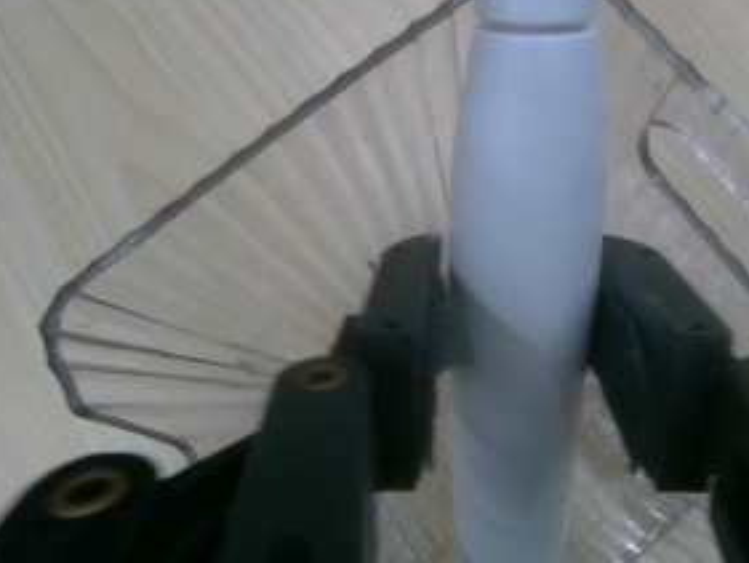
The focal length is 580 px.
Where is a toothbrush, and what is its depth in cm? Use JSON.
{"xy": [529, 169], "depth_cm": 7.9}
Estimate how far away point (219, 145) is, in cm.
20.1
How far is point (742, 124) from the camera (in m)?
0.201
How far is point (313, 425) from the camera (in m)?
0.061
